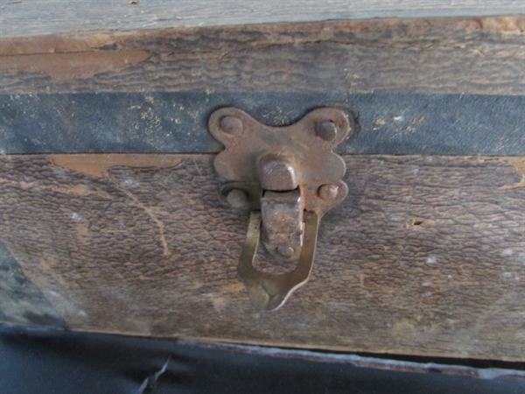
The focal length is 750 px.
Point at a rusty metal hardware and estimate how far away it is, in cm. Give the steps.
Position in the image: (280, 190)
Endpoints: (275, 307), (283, 127)
Size in pixels = sqrt((283 - 275)**2 + (307 - 127)**2) = 180 px
True size ~ 7.5 cm
Distance from the camera = focal length * true size / size in pixels = 750 * 7.5 / 180 = 31.2 cm
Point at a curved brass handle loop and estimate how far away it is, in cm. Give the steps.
Position in the image: (270, 283)
Endpoints: (251, 300), (313, 212)
Size in pixels = sqrt((313 - 251)**2 + (300 - 212)**2) = 108 px
True size ~ 4.6 cm
Distance from the camera = focal length * true size / size in pixels = 750 * 4.6 / 108 = 31.9 cm
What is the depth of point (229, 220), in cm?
34.6
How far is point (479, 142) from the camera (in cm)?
29.6
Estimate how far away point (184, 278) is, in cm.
39.1
